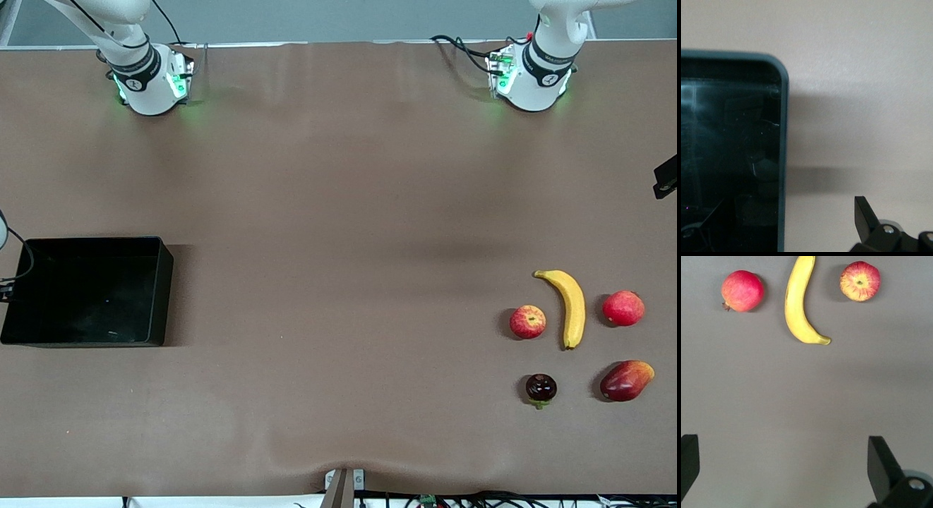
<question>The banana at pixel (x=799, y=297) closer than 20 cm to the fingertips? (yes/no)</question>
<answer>No</answer>
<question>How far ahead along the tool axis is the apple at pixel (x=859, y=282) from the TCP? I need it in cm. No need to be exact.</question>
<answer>36 cm</answer>
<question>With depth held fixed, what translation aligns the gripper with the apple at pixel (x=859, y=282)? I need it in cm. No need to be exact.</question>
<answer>Right 11 cm and up 14 cm</answer>
